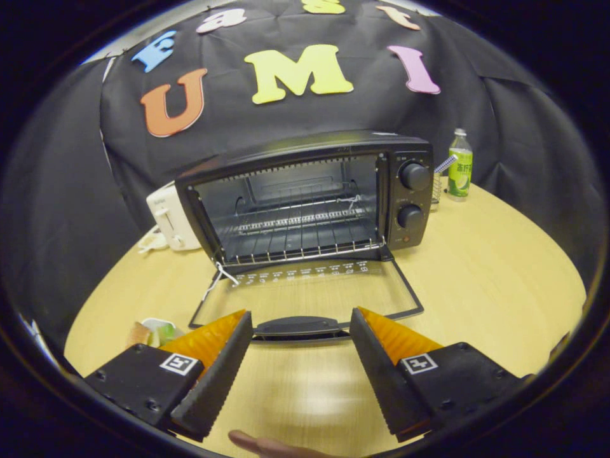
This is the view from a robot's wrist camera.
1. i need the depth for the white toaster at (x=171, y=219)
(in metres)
0.362
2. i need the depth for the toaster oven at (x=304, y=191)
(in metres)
0.460
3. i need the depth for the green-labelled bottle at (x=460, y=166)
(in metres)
0.343
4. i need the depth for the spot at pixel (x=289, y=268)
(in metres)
0.299
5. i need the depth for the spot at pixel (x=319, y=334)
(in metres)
0.175
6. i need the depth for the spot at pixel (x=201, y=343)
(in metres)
0.086
